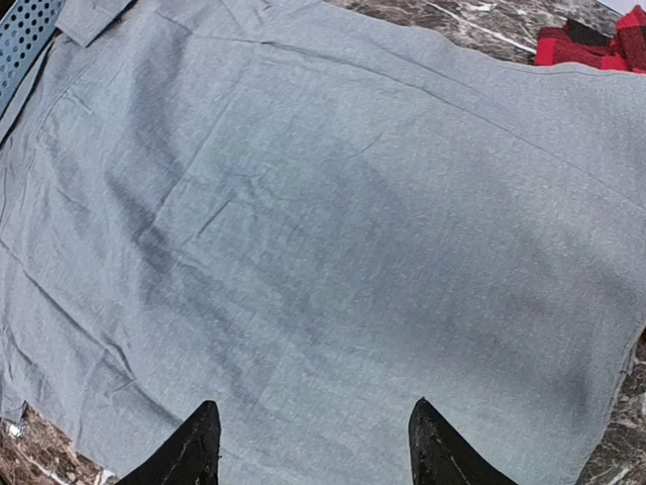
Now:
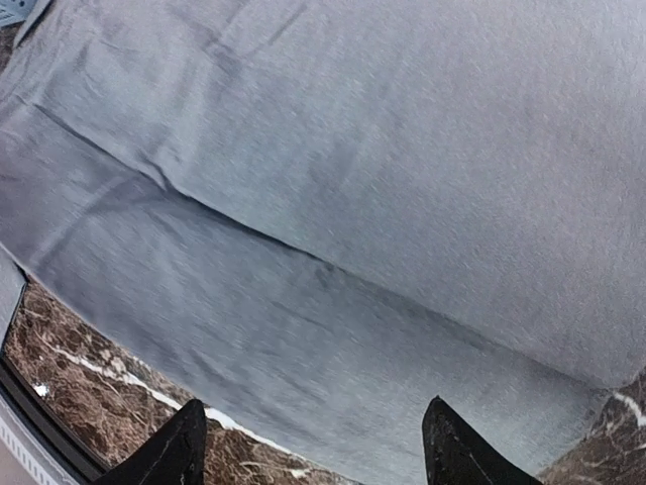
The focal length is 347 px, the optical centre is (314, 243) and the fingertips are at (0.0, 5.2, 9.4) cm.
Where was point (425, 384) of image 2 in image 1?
out of view
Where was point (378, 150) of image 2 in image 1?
[294, 366]
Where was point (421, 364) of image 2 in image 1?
out of view
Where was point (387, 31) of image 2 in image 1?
[311, 231]
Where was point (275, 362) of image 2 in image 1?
out of view
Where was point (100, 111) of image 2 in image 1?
[69, 277]
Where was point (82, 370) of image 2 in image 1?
[52, 481]
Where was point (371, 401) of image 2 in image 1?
out of view
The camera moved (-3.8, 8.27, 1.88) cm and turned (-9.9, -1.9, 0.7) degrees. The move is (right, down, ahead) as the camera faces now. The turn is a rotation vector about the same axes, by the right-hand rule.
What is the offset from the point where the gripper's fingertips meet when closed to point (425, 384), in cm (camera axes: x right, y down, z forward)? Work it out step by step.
Same point in image 1: out of view, so can't triangulate
Depth ≈ 16.2 cm
Right of the camera ≈ 5.7 cm
Down from the camera ≈ 7.2 cm
Offset = (right, down, depth) - fingertips = (5.7, 7.2, 16.2) - (0.0, 5.2, 9.4) = (5.7, 2.0, 6.8) cm
Between the fingers? no
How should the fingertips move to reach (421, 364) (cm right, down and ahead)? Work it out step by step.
Same point in image 1: out of view, so can't triangulate
Depth ≈ 16.3 cm
Right of the camera ≈ 5.5 cm
Down from the camera ≈ 6.1 cm
Offset = (right, down, depth) - fingertips = (5.5, 6.1, 16.3) - (0.0, 5.2, 9.4) = (5.5, 0.9, 6.9) cm
Between the fingers? no
